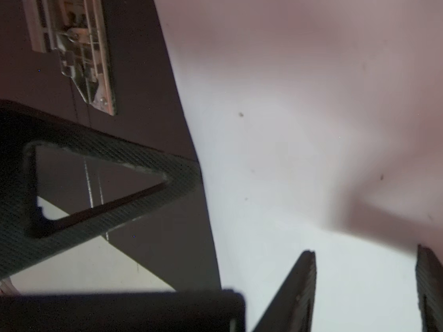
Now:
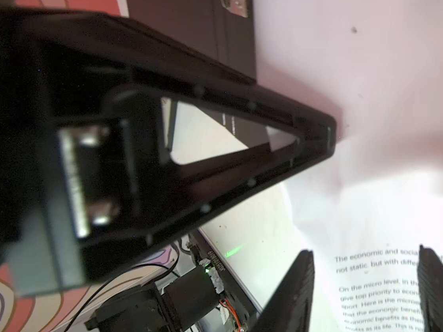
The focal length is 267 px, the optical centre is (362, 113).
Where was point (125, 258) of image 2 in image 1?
moved
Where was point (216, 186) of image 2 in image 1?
moved
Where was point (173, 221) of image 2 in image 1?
moved
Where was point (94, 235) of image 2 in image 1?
out of view
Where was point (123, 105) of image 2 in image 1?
moved
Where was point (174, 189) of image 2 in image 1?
moved
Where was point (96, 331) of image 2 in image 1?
out of view
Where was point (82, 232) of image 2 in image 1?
out of view
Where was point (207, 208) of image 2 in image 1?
moved
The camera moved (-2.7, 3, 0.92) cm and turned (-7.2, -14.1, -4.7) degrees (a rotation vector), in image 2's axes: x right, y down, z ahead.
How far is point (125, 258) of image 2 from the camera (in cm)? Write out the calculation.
Same point in image 1: it moved, so can't triangulate
Depth ≈ 7.8 cm
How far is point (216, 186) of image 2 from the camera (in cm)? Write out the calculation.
Same point in image 1: it moved, so can't triangulate
Depth ≈ 9.2 cm
